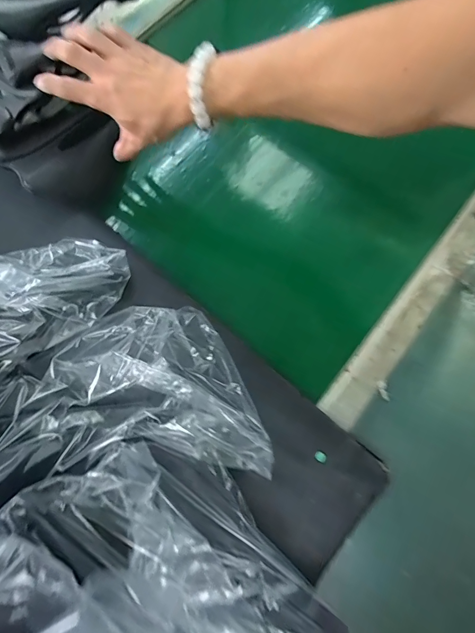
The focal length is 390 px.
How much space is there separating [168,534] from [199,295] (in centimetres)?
52.3

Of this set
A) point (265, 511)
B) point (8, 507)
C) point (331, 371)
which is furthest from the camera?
point (331, 371)

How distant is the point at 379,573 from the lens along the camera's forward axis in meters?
0.405

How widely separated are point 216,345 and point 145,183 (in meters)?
0.366

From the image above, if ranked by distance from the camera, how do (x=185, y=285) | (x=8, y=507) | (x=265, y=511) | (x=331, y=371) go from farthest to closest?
(x=331, y=371) > (x=185, y=285) > (x=265, y=511) > (x=8, y=507)

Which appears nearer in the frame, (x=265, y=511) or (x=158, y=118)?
(x=158, y=118)

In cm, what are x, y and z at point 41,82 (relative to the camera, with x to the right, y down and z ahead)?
(-19.1, -22.8, 34.3)

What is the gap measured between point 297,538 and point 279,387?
0.454 feet

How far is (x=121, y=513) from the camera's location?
31.8 centimetres

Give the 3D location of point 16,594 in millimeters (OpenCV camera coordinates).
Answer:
(-121, 150, 217)

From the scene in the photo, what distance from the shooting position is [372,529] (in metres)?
0.417

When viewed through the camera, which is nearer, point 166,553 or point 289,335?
point 166,553

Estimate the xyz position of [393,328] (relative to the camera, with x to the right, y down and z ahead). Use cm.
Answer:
(17.3, 1.1, 45.0)

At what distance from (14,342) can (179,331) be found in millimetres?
154

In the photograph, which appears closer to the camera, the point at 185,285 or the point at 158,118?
the point at 158,118

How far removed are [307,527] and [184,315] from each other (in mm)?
235

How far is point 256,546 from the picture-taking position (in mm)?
339

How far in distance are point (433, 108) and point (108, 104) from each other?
0.265 meters

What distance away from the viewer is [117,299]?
0.402m

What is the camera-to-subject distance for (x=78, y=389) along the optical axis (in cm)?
35.3

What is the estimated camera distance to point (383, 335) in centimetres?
44.8

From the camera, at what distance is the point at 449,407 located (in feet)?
1.461

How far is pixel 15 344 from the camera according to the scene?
0.341 m
